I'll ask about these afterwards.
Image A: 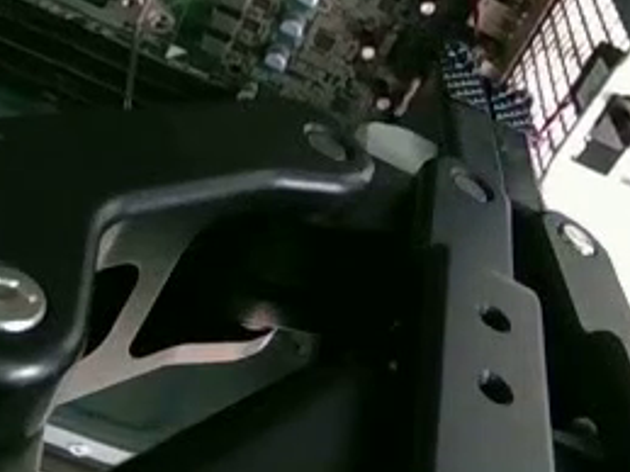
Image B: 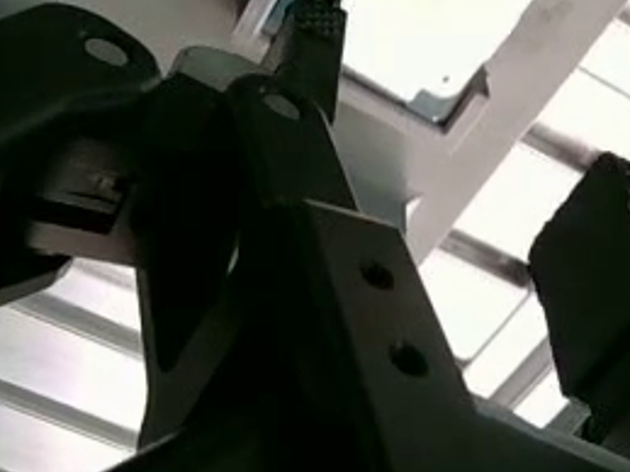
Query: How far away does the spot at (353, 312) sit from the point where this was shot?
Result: Approximately 0.082 m.
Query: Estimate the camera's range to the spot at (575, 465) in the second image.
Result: Roughly 0.086 m from the viewpoint.
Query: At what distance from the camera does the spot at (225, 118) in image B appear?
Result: It's roughly 0.110 m from the lens.
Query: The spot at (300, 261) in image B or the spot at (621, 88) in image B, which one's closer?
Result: The spot at (300, 261) in image B is closer.
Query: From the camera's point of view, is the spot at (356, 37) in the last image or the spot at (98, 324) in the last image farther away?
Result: The spot at (98, 324) in the last image, it's more distant.
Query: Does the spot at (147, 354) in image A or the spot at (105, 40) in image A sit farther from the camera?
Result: It's the spot at (105, 40) in image A.
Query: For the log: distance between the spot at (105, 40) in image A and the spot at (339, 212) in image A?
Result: Roughly 0.278 m.
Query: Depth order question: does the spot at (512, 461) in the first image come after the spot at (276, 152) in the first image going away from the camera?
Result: no
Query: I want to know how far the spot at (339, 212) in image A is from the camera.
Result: I'd estimate 0.112 m.
